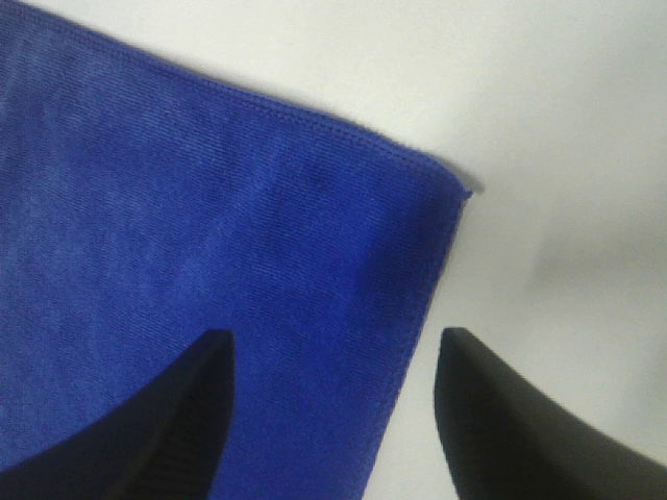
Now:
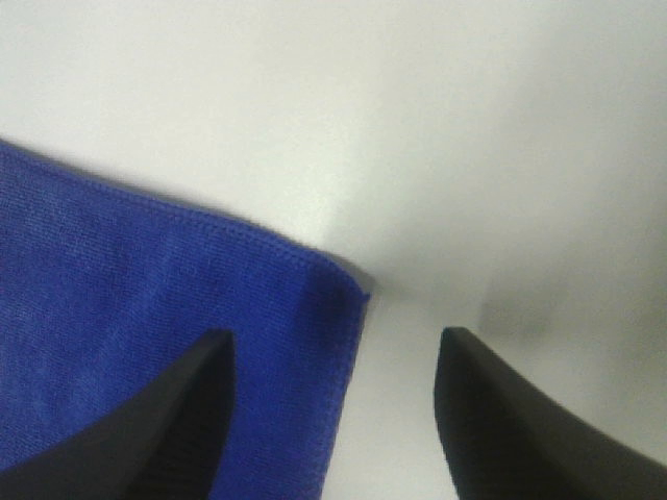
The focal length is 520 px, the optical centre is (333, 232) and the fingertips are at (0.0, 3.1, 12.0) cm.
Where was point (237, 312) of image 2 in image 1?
[337, 207]
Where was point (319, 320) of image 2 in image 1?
[418, 216]
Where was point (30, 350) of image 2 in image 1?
[139, 238]
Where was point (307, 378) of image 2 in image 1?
[401, 270]
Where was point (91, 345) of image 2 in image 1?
[197, 234]
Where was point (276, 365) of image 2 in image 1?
[372, 256]
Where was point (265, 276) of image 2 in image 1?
[367, 175]
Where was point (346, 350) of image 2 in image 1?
[441, 246]
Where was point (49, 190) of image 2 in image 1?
[165, 88]
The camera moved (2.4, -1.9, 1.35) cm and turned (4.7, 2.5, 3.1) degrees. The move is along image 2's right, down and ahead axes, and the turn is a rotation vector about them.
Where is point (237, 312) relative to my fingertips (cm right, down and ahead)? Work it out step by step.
In image 1: (337, 207)
Lens distortion: small
Corrected for the turn = (337, 207) rotated by (-4.7, -2.5, -3.1) degrees = (314, 250)
Shift in x = 314 − 237 = 77 px
Pixels from centre = 314 − 333 = -19 px
Depth = (focal length × move right − pixels from centre × move ahead) / shift = (520 × 2.4 − (-19) × 1.35) / 77 = (1248 − (-25.65)) / 77 = 1273.65 / 77 = 16.5 cm
Right of the camera = (x − centre x) × depth / focal length = (237 − 333) × 16.5 / 520 = -3.0 cm
Down from the camera = (y − centre y) × depth / focal length = (312 − 232) × 16.5 / 520 = 2.5 cm
From the fingertips = (right, down, depth) − fingertips = (-3.0, 2.5, 16.5) − (0.0, 3.1, 12.0) = (-3.0, -0.6, 4.5) cm
Between the fingers? no
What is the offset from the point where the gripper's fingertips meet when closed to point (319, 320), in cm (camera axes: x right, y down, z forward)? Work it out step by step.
In image 1: (418, 216)
Lens distortion: small
Corrected for the turn = (418, 216) rotated by (-4.7, -2.5, -3.1) degrees = (395, 255)
Shift in x = 395 − 319 = 76 px
Pixels from centre = 395 − 333 = 62 px
Depth = (focal length × move right − pixels from centre × move ahead) / shift = (520 × 2.4 − 62 × 1.35) / 76 = (1248 − 83.7) / 76 = 1164.3 / 76 = 15.3 cm
Right of the camera = (x − centre x) × depth / focal length = (319 − 333) × 15.3 / 520 = -0.4 cm
Down from the camera = (y − centre y) × depth / focal length = (320 − 232) × 15.3 / 520 = 2.6 cm
From the fingertips = (right, down, depth) − fingertips = (-0.4, 2.6, 15.3) − (0.0, 3.1, 12.0) = (-0.4, -0.5, 3.3) cm
Between the fingers? no
